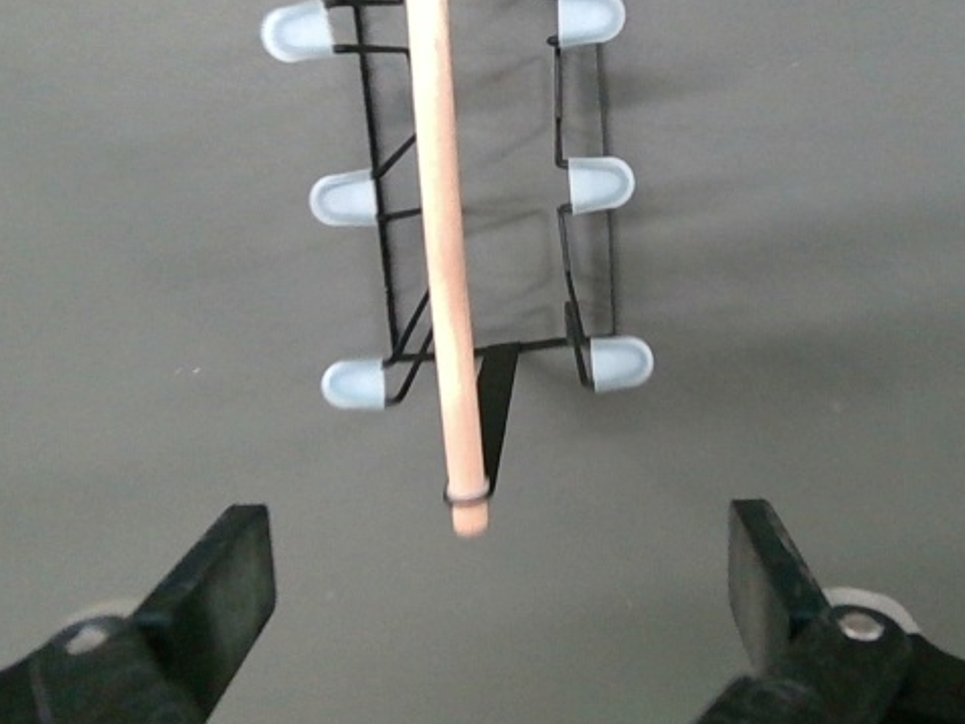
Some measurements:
**Question:** Sideways, where's the rack @ (476,176) compared to the fingertips in centimetres?
**Answer:** Left: 3.3 cm

**Question:** 10 cm forward along the gripper axis — would that still leave it short of the rack @ (476,176)? Return a boolean.
**Answer:** True

**Question:** For the gripper to line up with the rack @ (476,176), what vertical move in the gripper's own frame is needed in centimetres?
**Answer:** Up: 8.3 cm

